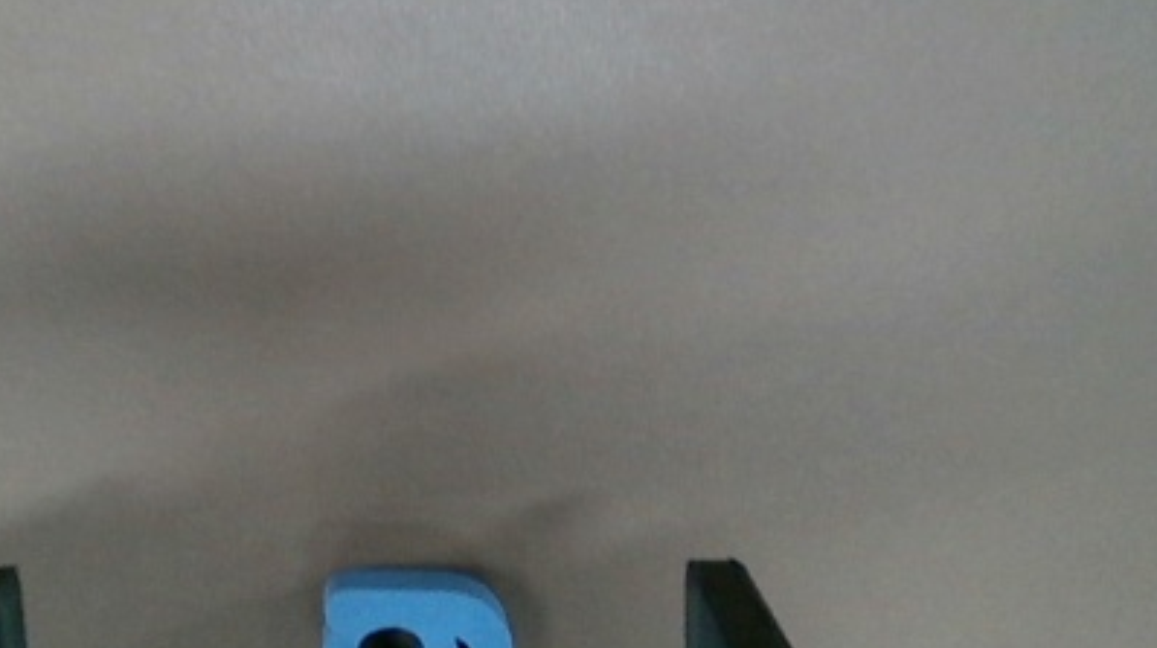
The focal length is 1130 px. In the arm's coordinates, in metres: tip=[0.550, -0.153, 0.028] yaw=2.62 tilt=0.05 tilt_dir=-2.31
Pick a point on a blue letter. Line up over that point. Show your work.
Blue letter: at (417, 643)
Where the gripper would land: (365, 497)
Gap right in the picture ≈ 0.008 m
Gap up in the picture ≈ -0.026 m
Picture right, in the arm's axes = (cos(yaw), sin(yaw)) = (cos(2.62), sin(2.62)) = (-0.867, 0.498)
Picture up, in the arm's axes = (-sin(yaw), cos(yaw)) = (-0.498, -0.867)
Move = gap right × picture right + gap up × picture up = 0.008 × (-0.867, 0.498) + (-0.026) × (-0.498, -0.867) = (0.006, 0.027) m
Target = tip + move = (0.550, -0.153) + (0.006, 0.027) = (0.556, -0.126) m
Length of the move = √(0.006² + 0.027²) = 0.028 m
Already lined up (within 0.02 m)? 0.028 ≥ 0.02, so no
